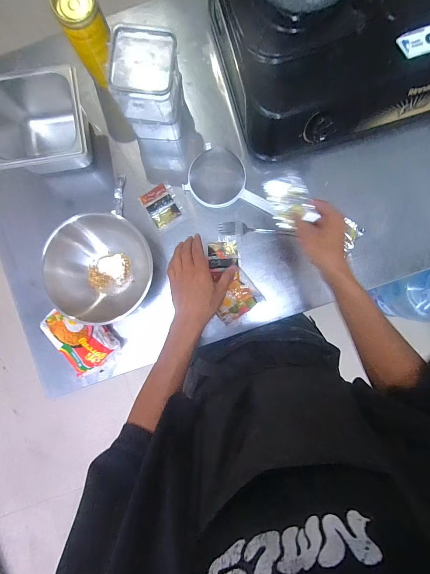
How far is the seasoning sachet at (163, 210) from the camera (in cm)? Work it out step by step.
Edges: (150, 190), (171, 224)
True size ≈ 8.0 cm
Size in the image = sqrt((171 - 150)^2 + (224 - 190)^2) = 40 px
Focal length ≈ 280 px
Distance = focal length * true size / size in the image = 280 * 8.0 / 40 = 56.0 cm
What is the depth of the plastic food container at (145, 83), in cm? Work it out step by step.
Edges: (145, 26), (145, 140)
True size ≈ 20.1 cm
Size in the image = 140 - 26 = 114 px
Distance = focal length * true size / size in the image = 280 * 20.1 / 114 = 49.4 cm
